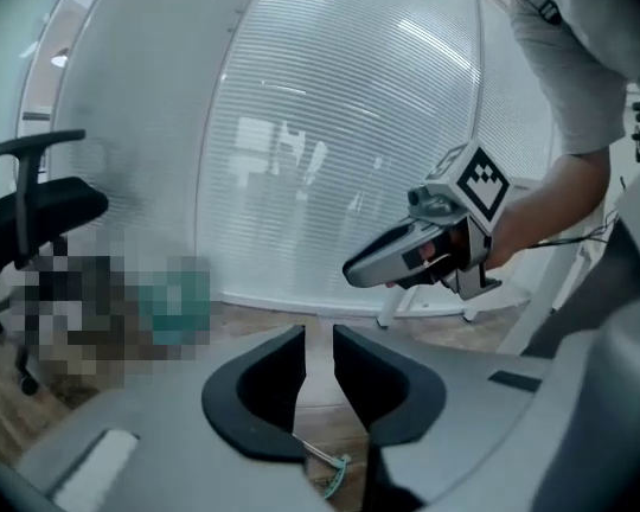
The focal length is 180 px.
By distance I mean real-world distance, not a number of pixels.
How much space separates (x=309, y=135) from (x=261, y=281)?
641mm

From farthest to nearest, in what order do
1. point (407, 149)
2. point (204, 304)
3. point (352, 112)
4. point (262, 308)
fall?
point (262, 308)
point (204, 304)
point (407, 149)
point (352, 112)

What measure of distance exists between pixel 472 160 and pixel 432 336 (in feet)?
3.40

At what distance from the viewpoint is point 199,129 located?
1.551 ft

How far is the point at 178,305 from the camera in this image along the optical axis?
22.65 inches

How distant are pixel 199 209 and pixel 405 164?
2.801ft

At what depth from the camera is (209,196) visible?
1.942 ft

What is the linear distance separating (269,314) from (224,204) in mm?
528

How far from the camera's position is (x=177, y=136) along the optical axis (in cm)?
46.6

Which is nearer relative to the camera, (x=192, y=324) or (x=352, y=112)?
(x=352, y=112)

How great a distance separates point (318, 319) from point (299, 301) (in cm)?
12.7

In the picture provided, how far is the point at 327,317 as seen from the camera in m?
0.89

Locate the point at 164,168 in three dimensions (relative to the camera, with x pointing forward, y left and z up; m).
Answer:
(0.508, 0.603, 0.324)

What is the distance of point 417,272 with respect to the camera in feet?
0.51

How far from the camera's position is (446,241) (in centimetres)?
14.2

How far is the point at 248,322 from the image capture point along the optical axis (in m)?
0.73

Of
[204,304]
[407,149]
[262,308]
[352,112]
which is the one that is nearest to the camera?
[352,112]

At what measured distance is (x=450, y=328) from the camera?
93.0cm

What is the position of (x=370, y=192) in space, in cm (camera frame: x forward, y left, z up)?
(67.9, -20.5, 25.5)

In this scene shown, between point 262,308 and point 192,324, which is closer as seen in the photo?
point 192,324

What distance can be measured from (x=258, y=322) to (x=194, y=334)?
0.880 feet

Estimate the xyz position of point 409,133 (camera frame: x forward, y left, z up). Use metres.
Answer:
(0.581, -0.365, 0.491)

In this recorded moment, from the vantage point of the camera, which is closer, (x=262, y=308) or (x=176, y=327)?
(x=176, y=327)
